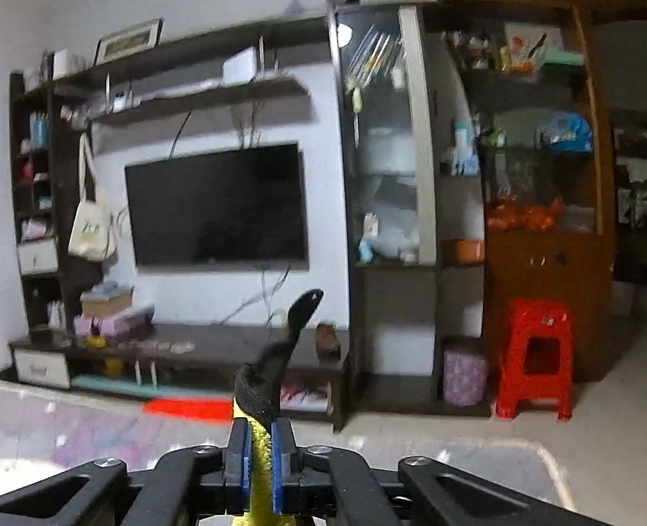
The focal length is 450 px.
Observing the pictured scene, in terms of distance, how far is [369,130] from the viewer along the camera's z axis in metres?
1.956

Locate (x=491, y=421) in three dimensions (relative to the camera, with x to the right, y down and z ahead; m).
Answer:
(0.791, 0.696, 1.879)

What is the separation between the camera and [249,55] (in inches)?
78.22

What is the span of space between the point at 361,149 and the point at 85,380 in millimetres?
1898

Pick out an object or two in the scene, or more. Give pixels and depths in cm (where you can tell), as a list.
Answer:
- yellow cloth (260,454)
- red stool (536,358): 190.4 cm

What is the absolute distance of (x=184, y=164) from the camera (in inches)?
95.33

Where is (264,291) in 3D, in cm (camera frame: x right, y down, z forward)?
(-32.9, 15.5, 247.9)

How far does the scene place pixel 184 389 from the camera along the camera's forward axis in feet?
6.827

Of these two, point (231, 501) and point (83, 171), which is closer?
point (231, 501)

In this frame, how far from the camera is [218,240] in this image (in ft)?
8.052

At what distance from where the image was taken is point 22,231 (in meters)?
2.394

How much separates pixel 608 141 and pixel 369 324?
167.6 cm

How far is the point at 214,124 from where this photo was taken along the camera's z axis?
2.410m

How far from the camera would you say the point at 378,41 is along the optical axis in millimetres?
1845

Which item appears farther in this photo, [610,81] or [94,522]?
[610,81]

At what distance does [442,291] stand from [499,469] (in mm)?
1751

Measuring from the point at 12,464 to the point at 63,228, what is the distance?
2.286 meters

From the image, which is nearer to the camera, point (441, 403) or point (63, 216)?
point (441, 403)
